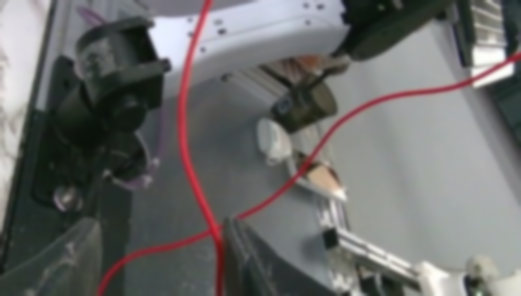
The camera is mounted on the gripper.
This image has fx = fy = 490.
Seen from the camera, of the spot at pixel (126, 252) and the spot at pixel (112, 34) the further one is the spot at pixel (126, 252).
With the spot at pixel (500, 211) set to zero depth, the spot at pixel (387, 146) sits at 0.40 metres.
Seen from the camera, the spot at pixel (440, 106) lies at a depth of 2.46 metres.
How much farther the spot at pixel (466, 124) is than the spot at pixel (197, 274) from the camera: 1.81 metres.
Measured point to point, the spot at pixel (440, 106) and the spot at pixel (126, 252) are 2.22 metres apart.
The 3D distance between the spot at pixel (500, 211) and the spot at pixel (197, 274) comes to 1.92 metres.
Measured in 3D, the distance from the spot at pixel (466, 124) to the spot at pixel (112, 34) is 2.21 metres.
